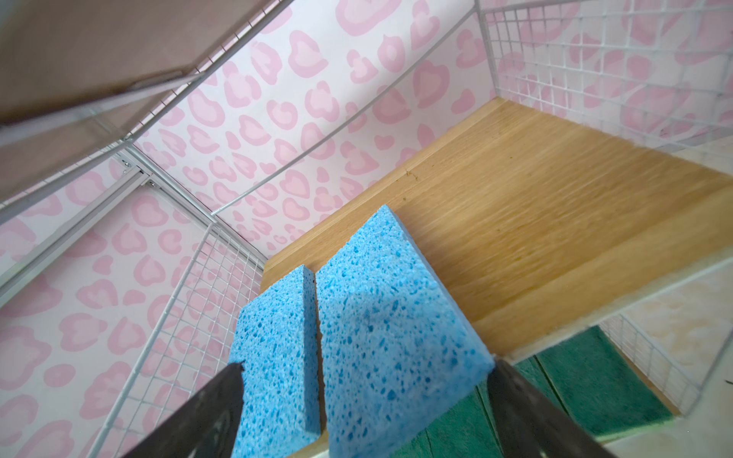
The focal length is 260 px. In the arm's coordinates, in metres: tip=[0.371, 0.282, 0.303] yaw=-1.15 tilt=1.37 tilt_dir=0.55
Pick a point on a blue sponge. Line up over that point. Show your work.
Blue sponge: pixel (406, 353)
Spot straight below the gripper: (395, 400)
Offset right in the image ≈ 0.008 m
Offset up in the image ≈ 0.016 m
Image right, in the arm's axes = (cos(yaw), sin(yaw)) = (cos(-1.15), sin(-1.15)) = (0.408, -0.913)
Image up, in the arm's axes = (-sin(yaw), cos(yaw)) = (0.913, 0.408)
Move = offset right × image right + offset up × image up = 0.008 × (0.408, -0.913) + 0.016 × (0.913, 0.408) = (0.018, -0.001) m
Target = tip + move = (0.371, 0.282) + (0.018, -0.001) = (0.389, 0.281) m
Length of the move = √(0.018² + (-0.001)²) = 0.018 m
Already lined up (within 0.02 m)? 0.018 < 0.02, so yes
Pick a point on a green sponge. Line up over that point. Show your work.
Green sponge: pixel (609, 401)
Spot straight below the gripper: (395, 400)
Offset right in the image ≈ 0.105 m
Offset up in the image ≈ 0.043 m
Image right, in the arm's axes = (cos(yaw), sin(yaw)) = (cos(-1.15), sin(-1.15)) = (0.408, -0.913)
Image up, in the arm's axes = (-sin(yaw), cos(yaw)) = (0.913, 0.408)
Move = offset right × image right + offset up × image up = 0.105 × (0.408, -0.913) + 0.043 × (0.913, 0.408) = (0.082, -0.078) m
Target = tip + move = (0.371, 0.282) + (0.082, -0.078) = (0.453, 0.204) m
Length of the move = √(0.082² + (-0.078)²) = 0.113 m
Already lined up (within 0.02 m)? 0.113 ≥ 0.02, so no
